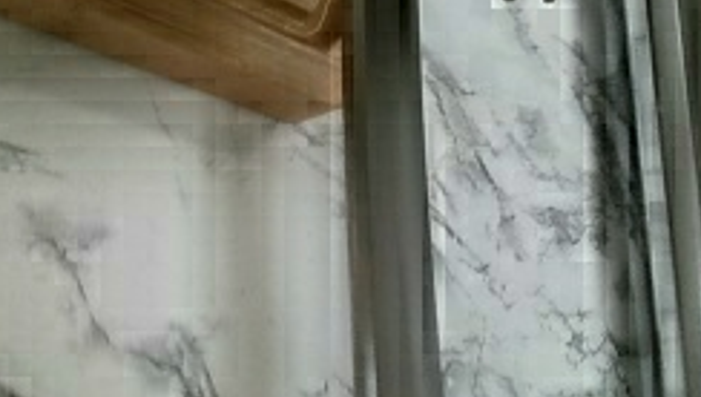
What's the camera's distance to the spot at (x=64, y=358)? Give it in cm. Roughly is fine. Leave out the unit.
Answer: 20
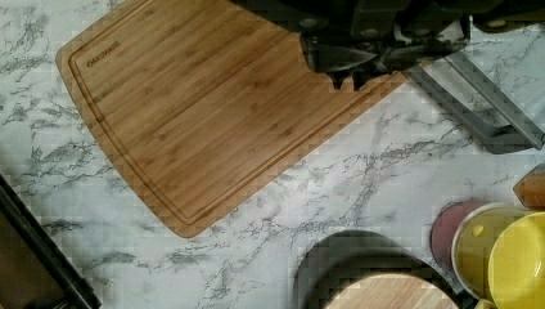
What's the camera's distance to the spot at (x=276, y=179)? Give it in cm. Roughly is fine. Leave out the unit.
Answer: 51
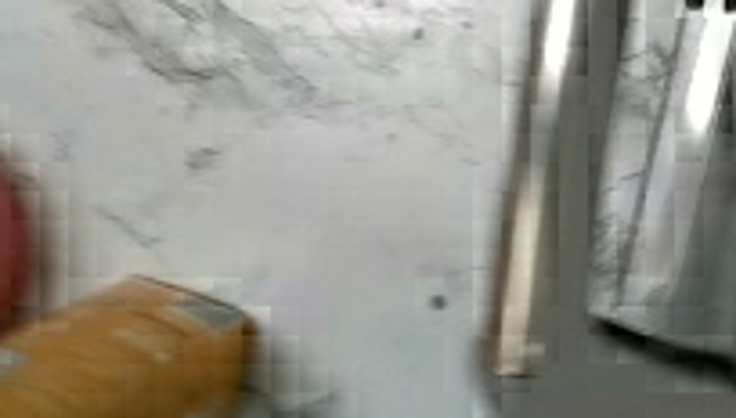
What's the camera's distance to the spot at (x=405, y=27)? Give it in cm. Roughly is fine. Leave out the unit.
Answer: 41
